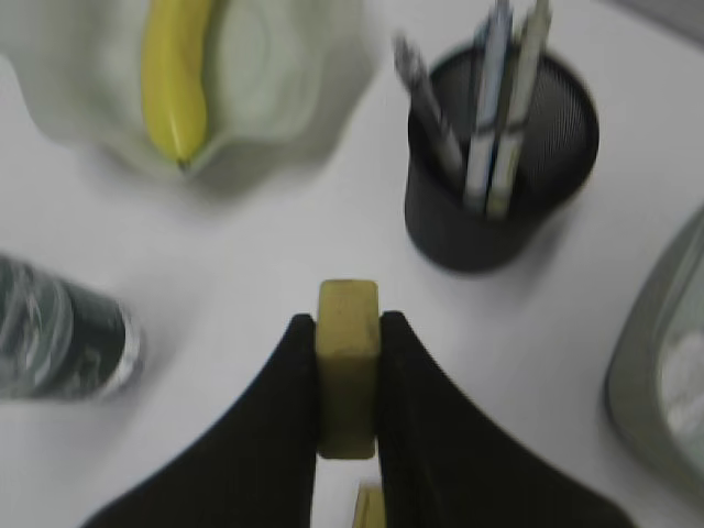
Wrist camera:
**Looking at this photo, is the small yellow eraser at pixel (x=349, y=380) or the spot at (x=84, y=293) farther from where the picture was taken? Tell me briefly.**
The spot at (x=84, y=293) lies farther out.

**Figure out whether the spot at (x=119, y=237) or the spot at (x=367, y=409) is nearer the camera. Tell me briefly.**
Closer: the spot at (x=367, y=409)

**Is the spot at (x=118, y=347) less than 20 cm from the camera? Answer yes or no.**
no

